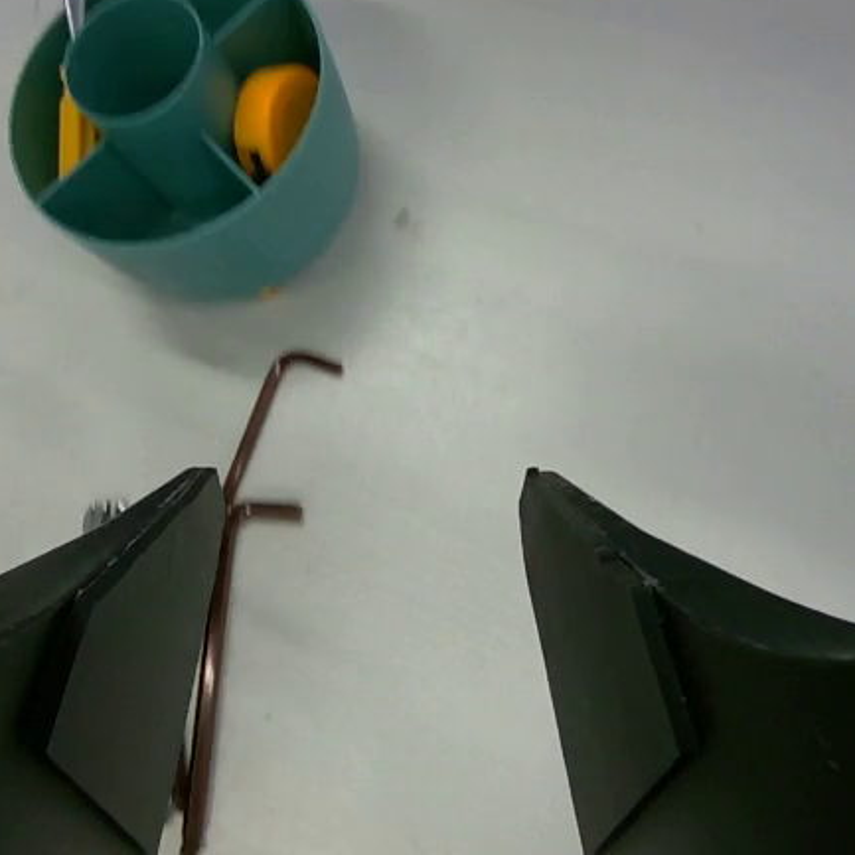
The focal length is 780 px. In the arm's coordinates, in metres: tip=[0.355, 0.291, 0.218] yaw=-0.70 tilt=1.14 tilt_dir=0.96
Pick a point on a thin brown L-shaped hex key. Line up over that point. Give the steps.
Thin brown L-shaped hex key: pixel (190, 790)
Spot straight below the gripper: (470, 551)
Offset right in the picture ≈ -0.129 m
Offset up in the picture ≈ -0.103 m
Picture right, in the arm's axes = (cos(yaw), sin(yaw)) = (cos(-0.70), sin(-0.70)) = (0.765, -0.644)
Picture up, in the arm's axes = (-sin(yaw), cos(yaw)) = (0.644, 0.765)
Move = offset right × picture right + offset up × picture up = -0.129 × (0.765, -0.644) + (-0.103) × (0.644, 0.765) = (-0.165, 0.004) m
Target = tip + move = (0.355, 0.291) + (-0.165, 0.004) = (0.190, 0.295) m
Distance to move = √((-0.165)² + 0.004²) = 0.165 m
Lined up before the move (within 0.02 m)? 0.165 ≥ 0.02, so no
